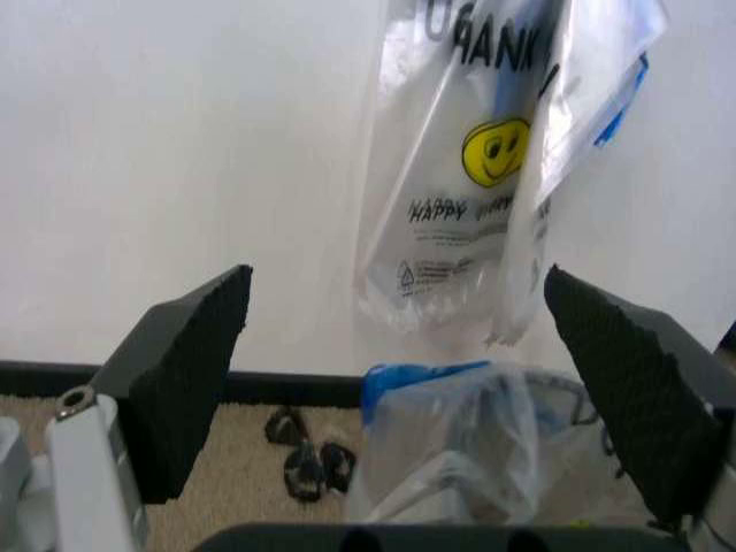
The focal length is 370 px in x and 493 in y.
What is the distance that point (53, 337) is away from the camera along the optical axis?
1.701 feet

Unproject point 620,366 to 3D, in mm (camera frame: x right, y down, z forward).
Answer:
(64, 17, 93)

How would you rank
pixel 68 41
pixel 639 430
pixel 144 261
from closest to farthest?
pixel 639 430
pixel 68 41
pixel 144 261

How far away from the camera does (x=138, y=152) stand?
0.421 m

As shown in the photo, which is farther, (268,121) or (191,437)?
(268,121)

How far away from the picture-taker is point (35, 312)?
0.497 metres

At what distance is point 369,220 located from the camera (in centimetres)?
43.9

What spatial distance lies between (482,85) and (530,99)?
6.2 cm

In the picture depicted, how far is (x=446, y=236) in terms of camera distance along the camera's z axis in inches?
17.86

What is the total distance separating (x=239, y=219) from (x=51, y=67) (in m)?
0.213

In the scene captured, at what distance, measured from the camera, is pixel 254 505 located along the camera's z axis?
505 millimetres

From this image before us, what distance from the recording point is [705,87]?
0.452 meters

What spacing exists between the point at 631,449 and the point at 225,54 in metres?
0.417

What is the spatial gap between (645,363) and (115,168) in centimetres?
50.1

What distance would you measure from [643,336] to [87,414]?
0.118 metres

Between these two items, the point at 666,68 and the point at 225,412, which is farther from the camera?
the point at 225,412

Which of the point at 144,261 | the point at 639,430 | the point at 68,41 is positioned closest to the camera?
the point at 639,430

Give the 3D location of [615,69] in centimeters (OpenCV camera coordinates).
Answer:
(22.7, -14.0, 33.9)

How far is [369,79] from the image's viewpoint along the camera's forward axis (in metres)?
0.412

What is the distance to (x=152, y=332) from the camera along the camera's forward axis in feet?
0.282

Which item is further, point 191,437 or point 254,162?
point 254,162

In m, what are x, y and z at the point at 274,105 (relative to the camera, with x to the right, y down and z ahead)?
(-0.101, -0.141, 0.413)

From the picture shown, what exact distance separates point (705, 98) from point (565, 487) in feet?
1.337
